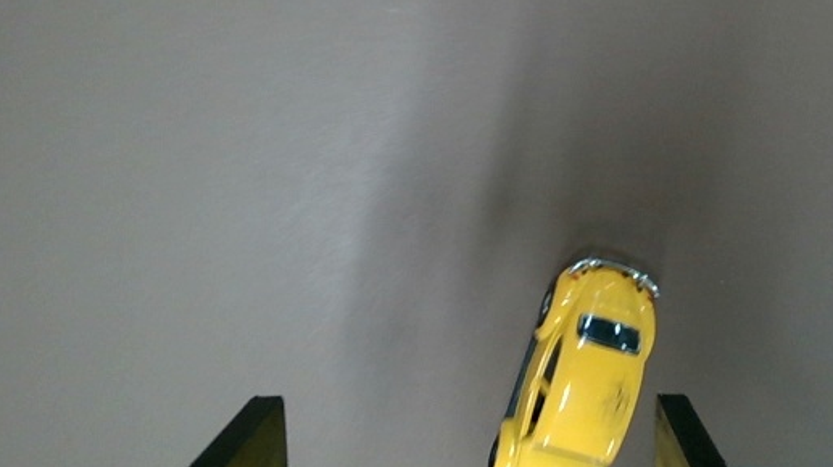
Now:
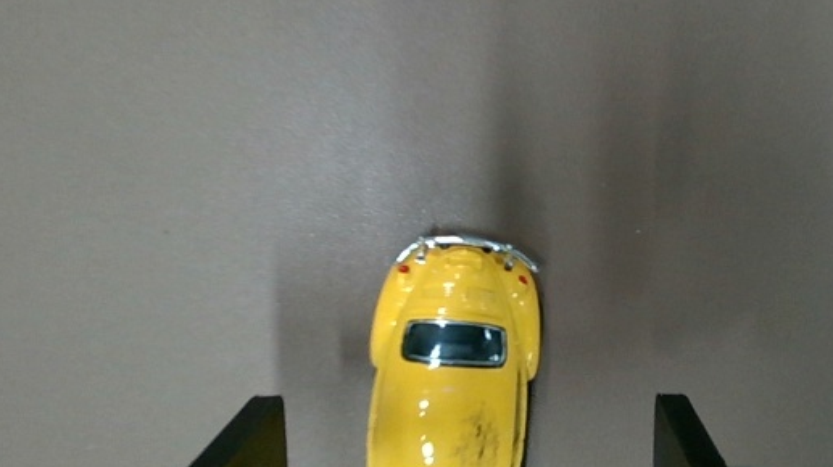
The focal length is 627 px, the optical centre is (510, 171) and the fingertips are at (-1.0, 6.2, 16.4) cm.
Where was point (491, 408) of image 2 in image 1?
[628, 380]
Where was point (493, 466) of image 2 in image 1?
[622, 416]
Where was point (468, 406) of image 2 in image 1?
[614, 375]
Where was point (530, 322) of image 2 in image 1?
[651, 328]
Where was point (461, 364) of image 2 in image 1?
[610, 347]
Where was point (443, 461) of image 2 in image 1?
[594, 406]
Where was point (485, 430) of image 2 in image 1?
[623, 393]
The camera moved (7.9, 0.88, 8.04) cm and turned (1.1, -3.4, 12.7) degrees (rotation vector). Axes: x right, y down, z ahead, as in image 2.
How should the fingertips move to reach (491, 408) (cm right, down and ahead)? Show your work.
Same point in image 1: (628, 380)
Lens distortion: small
Without the rotation = (628, 380) rotated by (-1.1, 3.4, -12.7) degrees = (713, 361)
Disparity in x = 713 − 491 = 222 px
Pixels from centre = 713 − 510 = 203 px
Depth = (focal length × move right − pixels from centre × move ahead) ÷ disparity = (627 × 7.9 − 203 × 8.04) ÷ 222 = (4953.3 − 1632.12) ÷ 222 = 3321.18 ÷ 222 = 15.0 cm
Right of the camera = (x − centre x) × depth ÷ focal length = (491 − 510) × 15.0 ÷ 627 = -0.5 cm
Down from the camera = (y − centre y) × depth ÷ focal length = (408 − 171) × 15.0 ÷ 627 = 5.7 cm
From the fingertips = (right, down, depth) − fingertips = (-0.5, 5.7, 15.0) − (-1.0, 6.2, 16.4) = (0.5, -0.5, -1.4) cm
Is that point where the fingertips would close? yes
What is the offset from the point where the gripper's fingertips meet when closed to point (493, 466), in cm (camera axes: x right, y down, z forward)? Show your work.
Same point in image 1: (622, 416)
Lens distortion: small
Without the rotation = (622, 416) rotated by (-1.1, 3.4, -12.7) degrees = (715, 398)
Disparity in x = 715 − 493 = 222 px
Pixels from centre = 715 − 510 = 205 px
Depth = (focal length × move right − pixels from centre × move ahead) ÷ disparity = (627 × 7.9 − 205 × 8.04) ÷ 222 = (4953.3 − 1648.2) ÷ 222 = 3305.1 ÷ 222 = 14.9 cm
Right of the camera = (x − centre x) × depth ÷ focal length = (493 − 510) × 14.9 ÷ 627 = -0.4 cm
Down from the camera = (y − centre y) × depth ÷ focal length = (466 − 171) × 14.9 ÷ 627 = 7.0 cm
From the fingertips = (right, down, depth) − fingertips = (-0.4, 7.0, 14.9) − (-1.0, 6.2, 16.4) = (0.6, 0.8, -1.5) cm
Is that point where the fingertips would close? yes
